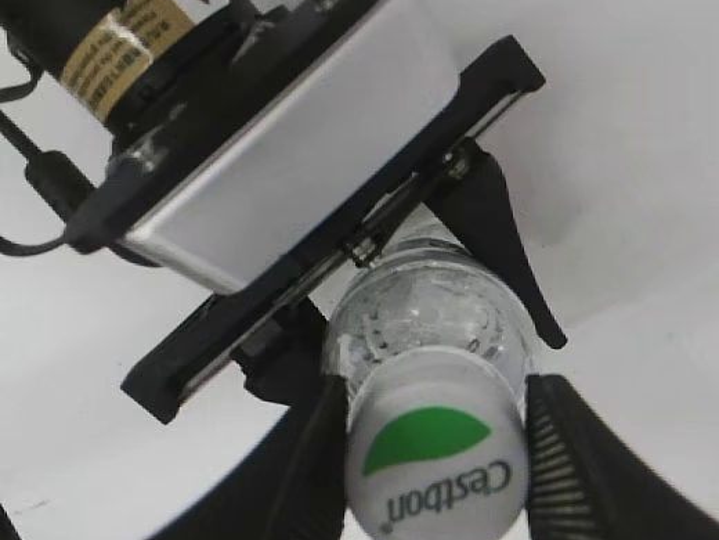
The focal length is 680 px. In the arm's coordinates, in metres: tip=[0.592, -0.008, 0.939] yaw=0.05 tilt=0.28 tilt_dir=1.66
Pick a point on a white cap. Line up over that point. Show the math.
White cap: at (436, 456)
Spot straight below the gripper: (439, 427)
Gap right in the picture ≈ 0.000 m
Gap up in the picture ≈ 0.002 m
Picture right, in the arm's axes = (cos(yaw), sin(yaw)) = (cos(0.05), sin(0.05)) = (0.999, 0.050)
Picture up, in the arm's axes = (-sin(yaw), cos(yaw)) = (-0.050, 0.999)
Move = gap right · picture right + gap up · picture up = 0.000 · (0.999, 0.050) + 0.002 · (-0.050, 0.999) = (0.000, 0.002) m
Target = tip + move = (0.592, -0.008) + (0.000, 0.002) = (0.592, -0.006) m
Length of the move = √(0.000² + 0.002²) = 0.002 m
Lined up before moving (within 0.02 m)? 0.002 < 0.02, so yes
